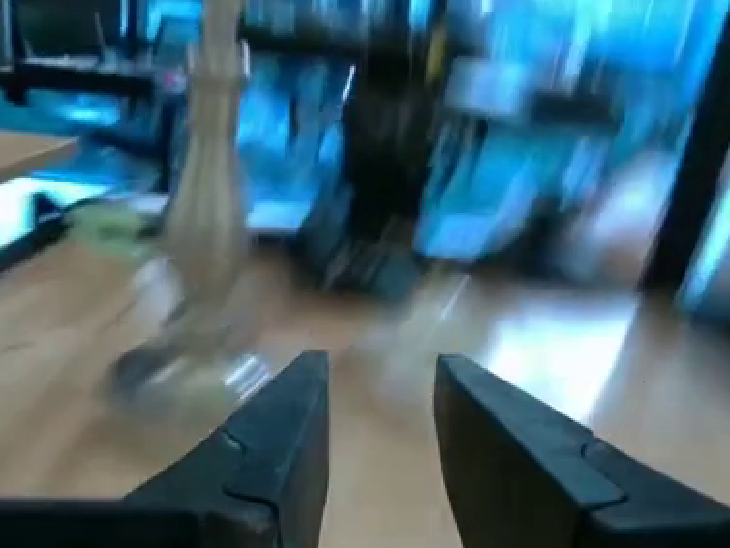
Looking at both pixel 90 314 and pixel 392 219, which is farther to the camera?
pixel 392 219

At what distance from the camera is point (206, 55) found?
34.0 cm

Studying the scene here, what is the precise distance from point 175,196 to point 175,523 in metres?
0.353

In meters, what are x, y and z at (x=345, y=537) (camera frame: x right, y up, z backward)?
(-0.012, -0.155, -0.368)

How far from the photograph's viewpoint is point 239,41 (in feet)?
1.140

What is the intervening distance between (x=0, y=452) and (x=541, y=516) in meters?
0.412

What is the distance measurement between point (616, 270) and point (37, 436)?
760mm

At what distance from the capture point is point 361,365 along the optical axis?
1.899 ft

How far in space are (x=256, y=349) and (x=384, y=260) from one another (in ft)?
0.838

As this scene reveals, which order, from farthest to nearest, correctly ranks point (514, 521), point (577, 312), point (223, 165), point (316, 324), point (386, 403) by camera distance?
1. point (577, 312)
2. point (316, 324)
3. point (386, 403)
4. point (223, 165)
5. point (514, 521)

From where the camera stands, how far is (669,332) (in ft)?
2.609

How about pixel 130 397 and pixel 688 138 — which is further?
pixel 688 138

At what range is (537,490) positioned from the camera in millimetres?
67

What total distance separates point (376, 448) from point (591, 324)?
16.30 inches

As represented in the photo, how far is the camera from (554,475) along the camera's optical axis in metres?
0.066

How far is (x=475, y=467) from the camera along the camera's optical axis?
0.084m

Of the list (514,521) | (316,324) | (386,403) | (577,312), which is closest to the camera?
(514,521)

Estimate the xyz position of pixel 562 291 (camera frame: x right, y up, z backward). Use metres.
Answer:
(0.264, -0.024, -0.873)

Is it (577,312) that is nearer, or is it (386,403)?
(386,403)

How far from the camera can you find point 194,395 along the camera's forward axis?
400 millimetres

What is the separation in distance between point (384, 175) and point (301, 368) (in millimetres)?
664

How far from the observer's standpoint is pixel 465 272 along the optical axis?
869 mm

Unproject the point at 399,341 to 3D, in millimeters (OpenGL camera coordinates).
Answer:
(34, -69, -643)
